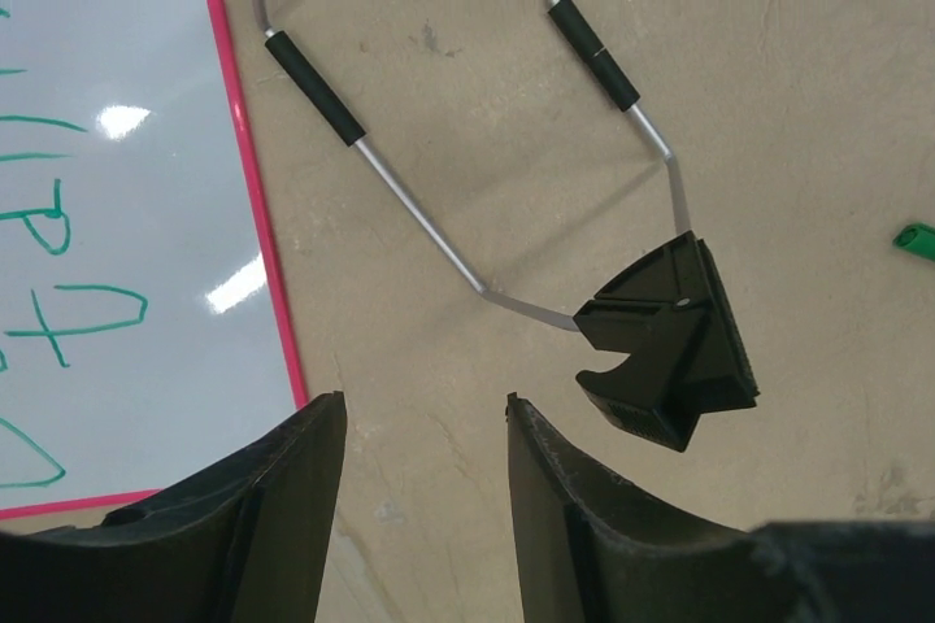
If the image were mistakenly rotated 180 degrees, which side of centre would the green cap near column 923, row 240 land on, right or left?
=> left
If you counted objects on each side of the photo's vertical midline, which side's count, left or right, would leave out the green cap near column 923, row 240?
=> left
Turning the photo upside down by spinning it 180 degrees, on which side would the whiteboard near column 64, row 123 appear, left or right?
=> right
